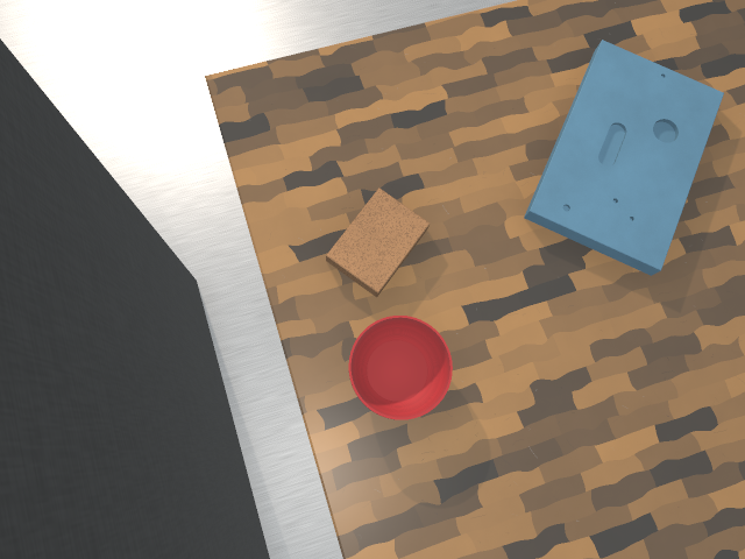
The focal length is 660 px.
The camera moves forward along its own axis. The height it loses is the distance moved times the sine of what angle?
75°.
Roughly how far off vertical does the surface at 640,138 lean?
90°.
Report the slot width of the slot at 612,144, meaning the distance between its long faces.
17 millimeters.
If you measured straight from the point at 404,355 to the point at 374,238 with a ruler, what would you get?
108 millimeters.
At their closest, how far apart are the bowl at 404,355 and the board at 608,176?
147 millimeters.
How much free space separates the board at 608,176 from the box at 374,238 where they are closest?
93 millimeters.
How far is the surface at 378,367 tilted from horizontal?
0°.
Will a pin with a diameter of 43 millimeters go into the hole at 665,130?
No.
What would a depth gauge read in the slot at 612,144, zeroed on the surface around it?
4 millimeters.
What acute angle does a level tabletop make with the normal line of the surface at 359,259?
90°.
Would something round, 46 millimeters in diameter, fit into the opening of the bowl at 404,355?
Yes.
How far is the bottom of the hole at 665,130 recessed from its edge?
6 millimeters.
